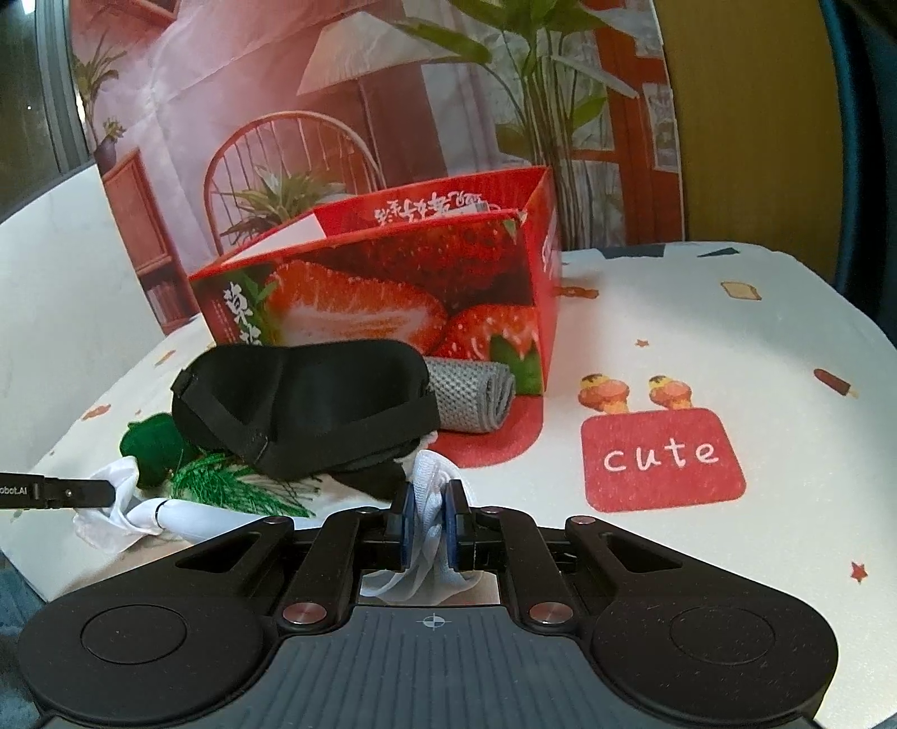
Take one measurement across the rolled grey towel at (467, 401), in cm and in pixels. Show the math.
Physical size ≈ 4.5 cm
Edges: (464, 432), (471, 361)
Size in pixels = √((471 - 464)² + (432 - 361)²) = 71 px
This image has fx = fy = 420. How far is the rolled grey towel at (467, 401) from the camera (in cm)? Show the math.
Depth = focal length × physical size / size in pixels = 420 × 4.5 / 71 = 26.6 cm
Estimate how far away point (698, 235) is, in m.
0.56
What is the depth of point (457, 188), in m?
0.42
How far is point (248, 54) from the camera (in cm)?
53.1
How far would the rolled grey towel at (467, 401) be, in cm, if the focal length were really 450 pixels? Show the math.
Depth = focal length × physical size / size in pixels = 450 × 4.5 / 71 = 28.5 cm
